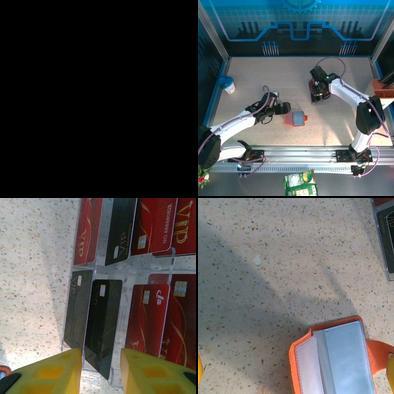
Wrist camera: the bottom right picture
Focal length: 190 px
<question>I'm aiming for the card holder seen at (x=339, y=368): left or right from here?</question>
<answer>right</answer>
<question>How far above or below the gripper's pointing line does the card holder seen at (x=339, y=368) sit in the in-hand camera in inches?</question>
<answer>down: 3.2 inches</answer>
